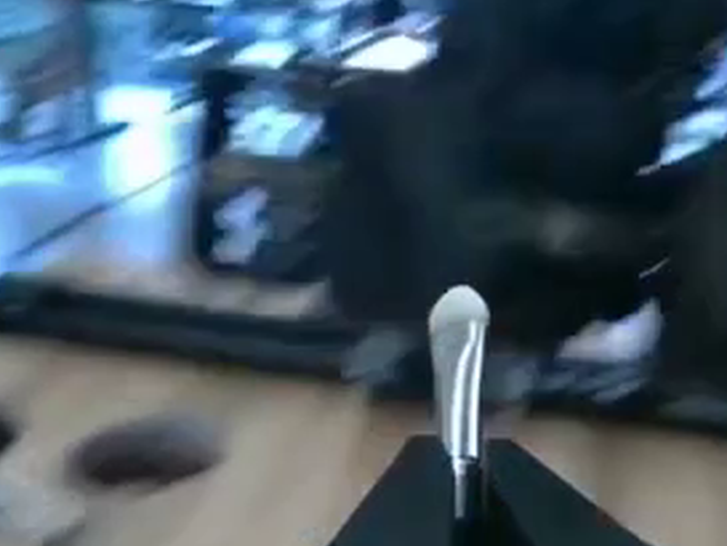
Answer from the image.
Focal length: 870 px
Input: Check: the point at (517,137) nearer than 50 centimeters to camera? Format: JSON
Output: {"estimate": true}
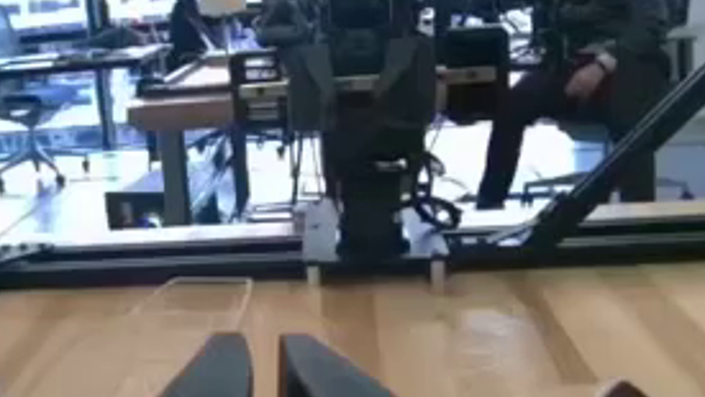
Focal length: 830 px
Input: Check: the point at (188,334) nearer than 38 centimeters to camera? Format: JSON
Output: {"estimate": false}
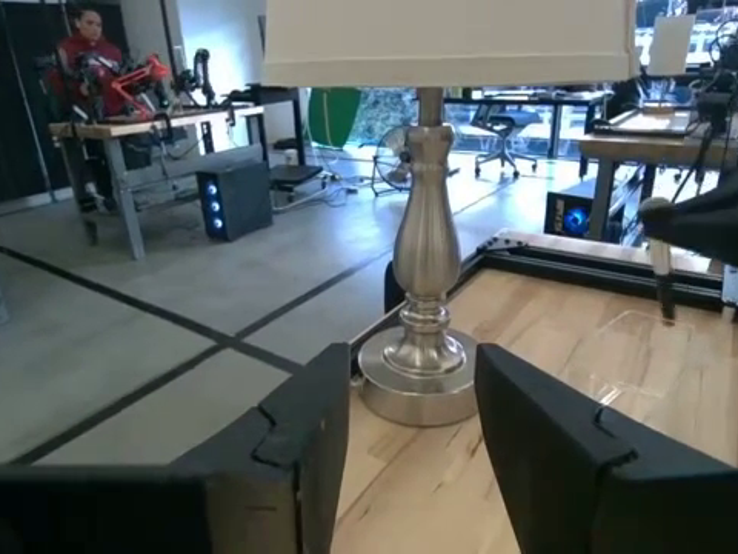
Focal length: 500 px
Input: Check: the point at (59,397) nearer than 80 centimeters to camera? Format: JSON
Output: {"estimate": false}
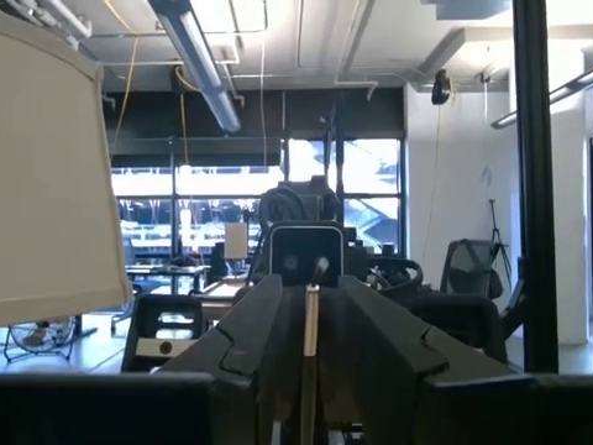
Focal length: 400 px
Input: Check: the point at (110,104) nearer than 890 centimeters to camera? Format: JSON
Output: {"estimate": true}
